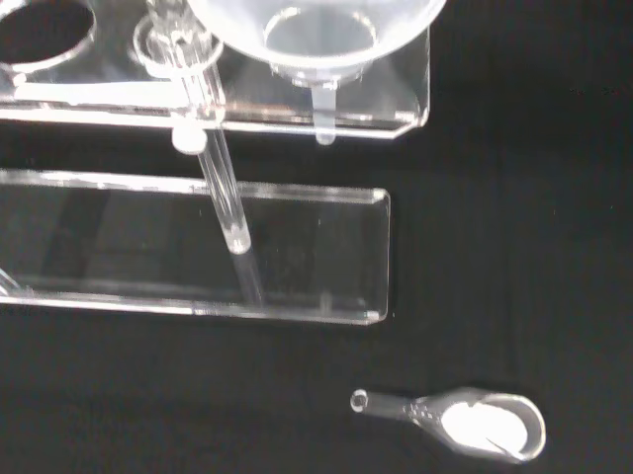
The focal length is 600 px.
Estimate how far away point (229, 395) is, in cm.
35.6
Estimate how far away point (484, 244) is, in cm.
40.2
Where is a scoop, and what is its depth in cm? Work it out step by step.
Pixel: (474, 425)
Edge pixels: (351, 398), (545, 434)
Span in the image = sqrt((545 - 351)**2 + (434 - 398)**2) = 197 px
Actual span ~ 10.7 cm
Distance from the camera = focal length * actual span / span in the image = 600 * 10.7 / 197 = 32.6 cm
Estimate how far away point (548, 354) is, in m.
0.365
